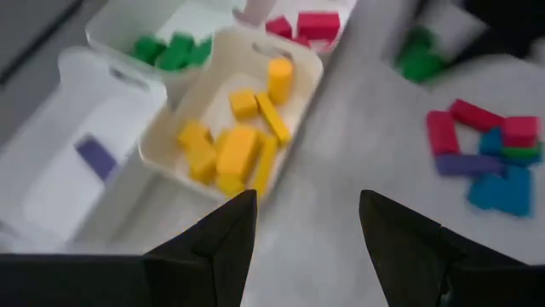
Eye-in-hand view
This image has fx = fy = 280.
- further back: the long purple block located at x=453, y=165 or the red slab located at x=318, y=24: the red slab
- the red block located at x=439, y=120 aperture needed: 3.4 cm
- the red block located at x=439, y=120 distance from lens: 37.0 cm
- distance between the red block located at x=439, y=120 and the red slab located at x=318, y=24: 21.8 cm
